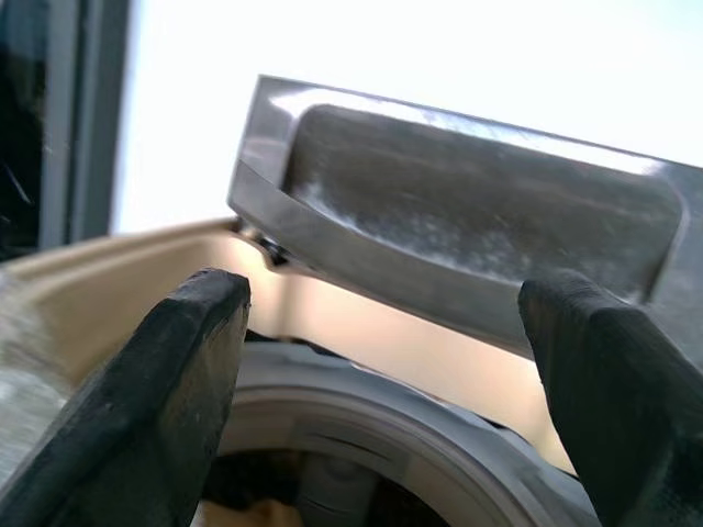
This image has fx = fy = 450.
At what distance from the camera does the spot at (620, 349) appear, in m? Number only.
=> 0.067
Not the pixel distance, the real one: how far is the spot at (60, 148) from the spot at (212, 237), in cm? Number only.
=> 42.3
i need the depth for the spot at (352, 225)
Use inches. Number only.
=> 16.4
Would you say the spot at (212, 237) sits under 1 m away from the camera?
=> Yes.
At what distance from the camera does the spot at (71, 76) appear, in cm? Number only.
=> 64.9
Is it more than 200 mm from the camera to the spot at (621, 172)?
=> Yes.
